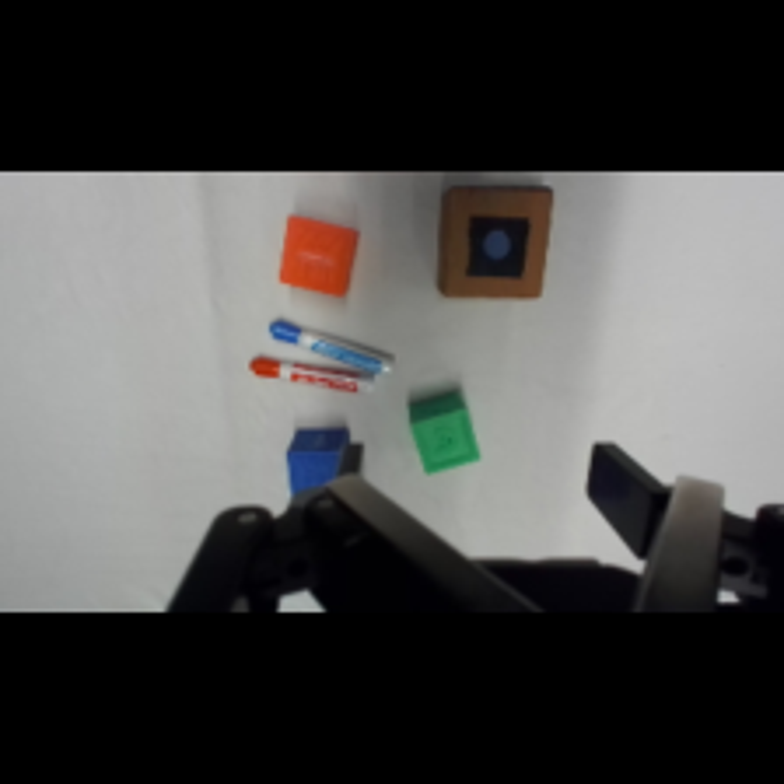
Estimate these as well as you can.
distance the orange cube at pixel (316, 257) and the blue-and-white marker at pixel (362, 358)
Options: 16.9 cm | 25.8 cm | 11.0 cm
11.0 cm
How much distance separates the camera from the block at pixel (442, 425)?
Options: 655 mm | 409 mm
409 mm
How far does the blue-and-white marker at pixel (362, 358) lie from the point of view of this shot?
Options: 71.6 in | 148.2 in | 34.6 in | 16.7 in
16.7 in
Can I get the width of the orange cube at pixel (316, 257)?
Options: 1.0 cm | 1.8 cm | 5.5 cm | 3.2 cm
5.5 cm
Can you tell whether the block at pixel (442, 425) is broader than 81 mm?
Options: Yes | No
No
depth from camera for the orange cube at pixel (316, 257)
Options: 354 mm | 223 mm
354 mm
